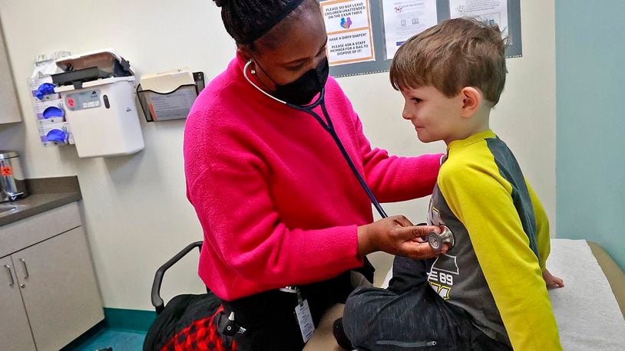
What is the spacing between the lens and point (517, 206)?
2.63 ft

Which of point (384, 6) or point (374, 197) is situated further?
point (384, 6)

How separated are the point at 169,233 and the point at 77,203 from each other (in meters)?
0.62

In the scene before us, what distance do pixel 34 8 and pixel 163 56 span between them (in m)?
0.81

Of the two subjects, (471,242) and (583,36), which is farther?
(583,36)

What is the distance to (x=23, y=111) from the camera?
7.72 feet

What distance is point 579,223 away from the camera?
142 cm

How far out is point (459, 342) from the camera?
84cm

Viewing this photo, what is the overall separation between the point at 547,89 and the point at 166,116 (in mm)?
1665

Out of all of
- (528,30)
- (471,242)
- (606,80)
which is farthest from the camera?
(528,30)

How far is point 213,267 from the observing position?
108cm

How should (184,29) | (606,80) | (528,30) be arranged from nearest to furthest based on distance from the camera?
1. (606,80)
2. (528,30)
3. (184,29)

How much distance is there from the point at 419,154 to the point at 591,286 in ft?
2.66

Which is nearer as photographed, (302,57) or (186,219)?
(302,57)

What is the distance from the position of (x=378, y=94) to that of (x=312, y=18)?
0.96 meters

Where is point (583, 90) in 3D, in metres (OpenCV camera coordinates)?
(0.82, -0.26, 1.25)

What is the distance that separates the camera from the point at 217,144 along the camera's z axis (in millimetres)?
881

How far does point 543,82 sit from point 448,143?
0.90 meters

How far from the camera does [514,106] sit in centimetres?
159

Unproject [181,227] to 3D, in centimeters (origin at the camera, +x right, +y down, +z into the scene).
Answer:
(-70, 28, 220)

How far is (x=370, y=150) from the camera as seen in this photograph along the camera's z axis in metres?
1.28

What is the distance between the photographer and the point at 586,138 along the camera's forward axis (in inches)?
49.1

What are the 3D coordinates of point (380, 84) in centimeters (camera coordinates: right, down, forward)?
(29, -39, 174)
